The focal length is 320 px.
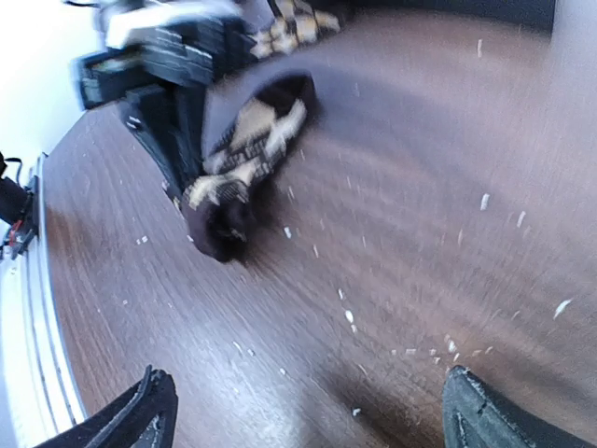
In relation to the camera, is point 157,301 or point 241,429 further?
point 157,301

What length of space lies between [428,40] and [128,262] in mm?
321

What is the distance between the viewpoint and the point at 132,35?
0.132m

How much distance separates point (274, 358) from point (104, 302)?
0.154 meters

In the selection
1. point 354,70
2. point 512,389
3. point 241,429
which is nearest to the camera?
point 512,389

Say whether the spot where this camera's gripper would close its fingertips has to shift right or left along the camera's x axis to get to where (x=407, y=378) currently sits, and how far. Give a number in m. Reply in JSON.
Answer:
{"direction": "right", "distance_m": 0.044}

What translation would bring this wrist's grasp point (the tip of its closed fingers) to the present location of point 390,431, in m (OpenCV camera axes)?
(0.036, 0.035, 0.020)

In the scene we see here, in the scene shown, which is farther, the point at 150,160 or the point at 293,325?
the point at 150,160

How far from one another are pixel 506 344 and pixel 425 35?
268mm

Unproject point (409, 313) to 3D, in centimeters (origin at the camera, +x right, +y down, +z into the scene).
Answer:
(4.9, 4.2, 13.7)

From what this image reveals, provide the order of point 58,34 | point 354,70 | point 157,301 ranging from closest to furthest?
point 157,301 → point 354,70 → point 58,34

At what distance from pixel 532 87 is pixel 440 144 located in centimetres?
9.9

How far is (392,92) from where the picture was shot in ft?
0.713

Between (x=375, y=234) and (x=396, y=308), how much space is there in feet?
0.137

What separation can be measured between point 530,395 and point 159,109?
22.6 cm

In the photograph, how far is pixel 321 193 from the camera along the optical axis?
0.190 metres

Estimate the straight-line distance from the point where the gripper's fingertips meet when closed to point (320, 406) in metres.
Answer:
0.047

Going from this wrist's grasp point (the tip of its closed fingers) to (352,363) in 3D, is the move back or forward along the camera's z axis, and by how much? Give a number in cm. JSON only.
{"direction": "forward", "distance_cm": 4.2}

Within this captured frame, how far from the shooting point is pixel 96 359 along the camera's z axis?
184 millimetres

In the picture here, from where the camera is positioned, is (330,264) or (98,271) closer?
(330,264)

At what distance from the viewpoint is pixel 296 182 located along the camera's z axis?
0.664 feet

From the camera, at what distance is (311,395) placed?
13.2 cm

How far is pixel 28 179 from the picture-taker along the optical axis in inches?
18.22

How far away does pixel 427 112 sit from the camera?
0.196 metres

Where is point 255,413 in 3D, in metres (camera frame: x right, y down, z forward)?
(-0.024, 0.094, 0.135)

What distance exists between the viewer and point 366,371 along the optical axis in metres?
0.130

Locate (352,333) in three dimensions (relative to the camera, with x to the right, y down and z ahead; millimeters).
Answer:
(23, 52, 141)
